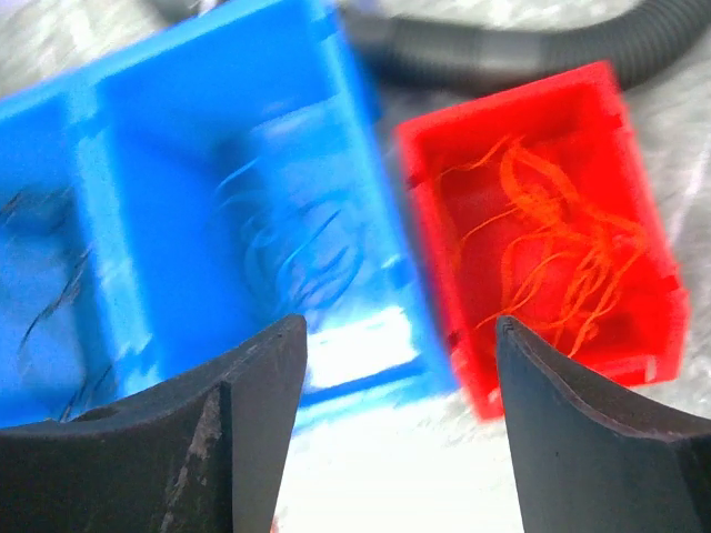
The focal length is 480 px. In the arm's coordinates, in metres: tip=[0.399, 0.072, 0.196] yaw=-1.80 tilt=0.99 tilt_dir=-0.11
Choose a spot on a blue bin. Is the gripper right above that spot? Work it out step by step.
Blue bin: at (167, 211)
Going straight down, the gripper lands at: (446, 321)
Gap right in the picture ~ -0.174 m
Gap up in the picture ~ 0.068 m
Picture right, in the arm's axes = (cos(yaw), sin(yaw)) = (cos(-1.80), sin(-1.80)) = (-0.227, -0.974)
Picture up, in the arm's axes = (-sin(yaw), cos(yaw)) = (0.974, -0.227)
Move = gap right * picture right + gap up * picture up = -0.174 * (-0.227, -0.974) + 0.068 * (0.974, -0.227) = (0.106, 0.154) m
Goal = tip + move = (0.399, 0.072) + (0.106, 0.154) = (0.505, 0.226) m
Distance to move = sqrt(0.106**2 + 0.154**2) = 0.187 m
Lined up (within 0.02 m)? 0.187 >= 0.02, so no
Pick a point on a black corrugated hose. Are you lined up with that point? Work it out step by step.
Black corrugated hose: at (474, 60)
Going straight down, the gripper lands at: (446, 321)
Gap right in the picture ~ 0.015 m
Gap up in the picture ~ 0.166 m
Picture right, in the arm's axes = (cos(yaw), sin(yaw)) = (cos(-1.80), sin(-1.80)) = (-0.227, -0.974)
Picture up, in the arm's axes = (-sin(yaw), cos(yaw)) = (0.974, -0.227)
Move = gap right * picture right + gap up * picture up = 0.015 * (-0.227, -0.974) + 0.166 * (0.974, -0.227) = (0.158, -0.052) m
Goal = tip + move = (0.399, 0.072) + (0.158, -0.052) = (0.557, 0.020) m
Distance to move = sqrt(0.158**2 + (-0.052)**2) = 0.166 m
Lined up (within 0.02 m)? 0.166 >= 0.02, so no
